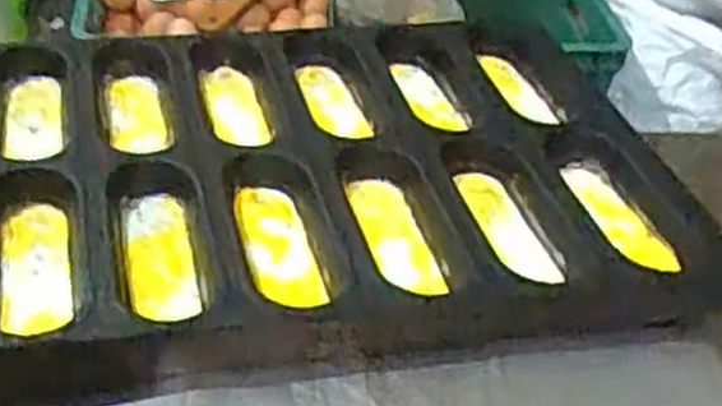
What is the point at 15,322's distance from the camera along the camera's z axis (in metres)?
0.66

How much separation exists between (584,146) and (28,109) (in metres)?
0.52

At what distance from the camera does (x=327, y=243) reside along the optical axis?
801 mm

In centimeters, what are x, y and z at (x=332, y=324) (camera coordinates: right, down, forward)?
(-2.2, 8.7, 70.6)

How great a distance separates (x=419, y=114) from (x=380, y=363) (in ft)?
1.02

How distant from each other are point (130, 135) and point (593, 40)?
584 millimetres

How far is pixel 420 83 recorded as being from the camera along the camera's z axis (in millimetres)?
1018

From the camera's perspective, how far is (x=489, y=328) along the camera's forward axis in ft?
2.44

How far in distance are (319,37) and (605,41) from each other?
357 mm

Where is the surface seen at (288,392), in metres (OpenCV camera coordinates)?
(-0.051, 0.131, 0.684)

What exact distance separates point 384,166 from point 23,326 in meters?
0.37

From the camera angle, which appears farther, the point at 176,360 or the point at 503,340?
the point at 503,340

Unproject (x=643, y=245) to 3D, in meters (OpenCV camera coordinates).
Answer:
(0.226, 0.033, 0.828)

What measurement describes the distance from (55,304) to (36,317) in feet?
0.06

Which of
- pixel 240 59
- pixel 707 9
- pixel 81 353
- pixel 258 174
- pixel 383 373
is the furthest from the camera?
pixel 707 9

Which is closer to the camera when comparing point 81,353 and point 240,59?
point 81,353

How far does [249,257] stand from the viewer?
76.1cm

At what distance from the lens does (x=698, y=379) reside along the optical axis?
0.80m

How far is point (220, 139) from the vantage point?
33.92 inches

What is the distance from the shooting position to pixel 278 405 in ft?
2.22

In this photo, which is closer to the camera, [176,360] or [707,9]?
[176,360]

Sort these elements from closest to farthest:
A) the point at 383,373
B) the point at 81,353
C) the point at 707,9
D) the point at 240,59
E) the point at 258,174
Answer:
the point at 81,353 → the point at 383,373 → the point at 258,174 → the point at 240,59 → the point at 707,9

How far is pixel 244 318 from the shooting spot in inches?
27.27
